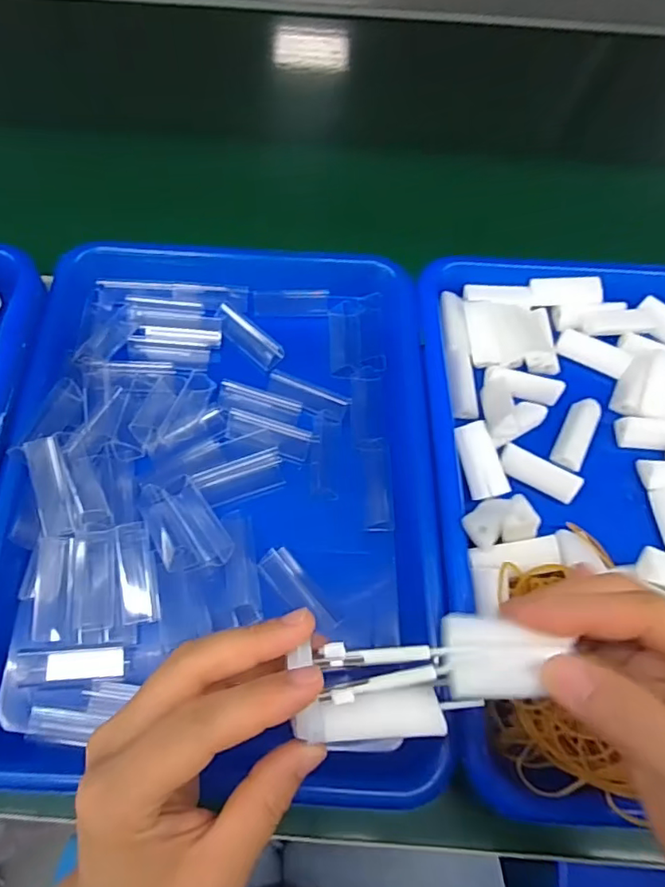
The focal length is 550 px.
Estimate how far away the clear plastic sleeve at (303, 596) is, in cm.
30.8
